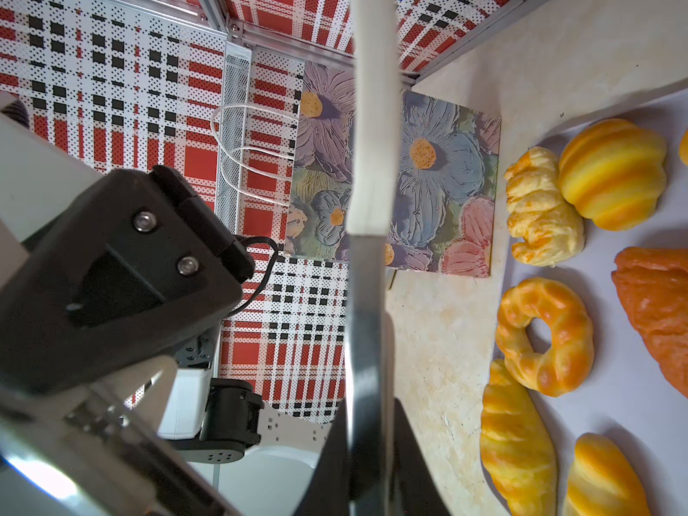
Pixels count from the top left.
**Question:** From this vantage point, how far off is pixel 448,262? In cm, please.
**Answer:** 36.6

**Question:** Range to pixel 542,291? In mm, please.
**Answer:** 267

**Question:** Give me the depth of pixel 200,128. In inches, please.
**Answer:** 27.6

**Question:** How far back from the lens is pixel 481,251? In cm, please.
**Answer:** 37.7

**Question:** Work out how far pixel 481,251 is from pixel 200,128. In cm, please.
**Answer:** 67.3

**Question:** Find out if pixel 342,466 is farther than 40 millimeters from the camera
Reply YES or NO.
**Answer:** YES.

